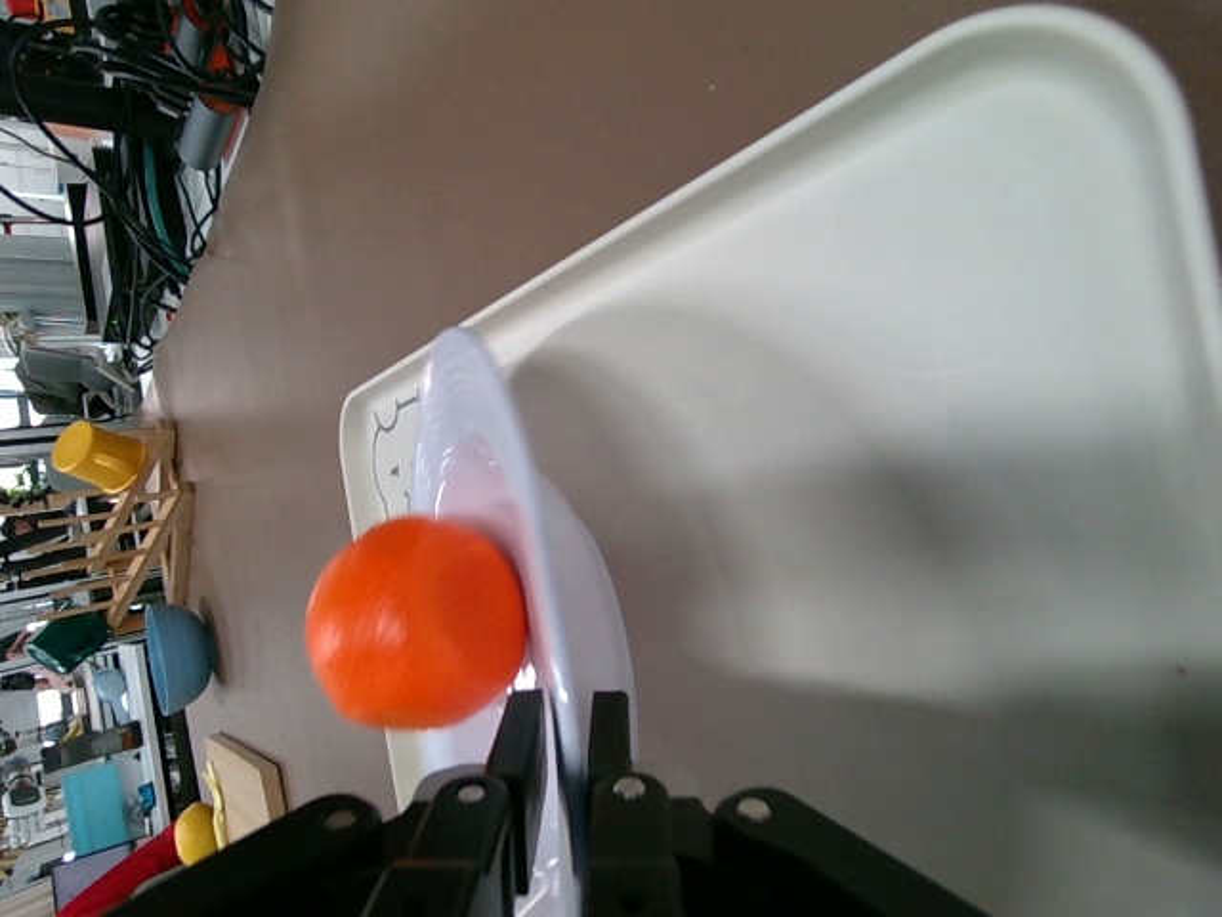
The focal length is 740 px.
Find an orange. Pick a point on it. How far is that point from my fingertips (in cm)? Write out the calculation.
Where the fingertips would meet: at (566, 730), depth: about 16.4 cm
Orange: at (417, 610), depth: about 17.1 cm
Forward = object depth - fingertip depth = 17.1 - 16.4 = 0.7 cm
Right of the fingertips: about -3.5 cm
Down from the fingertips: about -2.5 cm
Total distance = sqrt(forward^2 + right^2 + down^2) = sqrt(0.7^2 + (-3.5)^2 + (-2.5)^2) = 4.4 cm
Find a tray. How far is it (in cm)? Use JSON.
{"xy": [867, 405], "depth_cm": 16.4}
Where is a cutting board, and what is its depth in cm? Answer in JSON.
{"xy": [252, 788], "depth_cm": 70.7}
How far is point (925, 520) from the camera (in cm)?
15.7
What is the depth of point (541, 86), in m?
0.248
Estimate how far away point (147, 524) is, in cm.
89.6
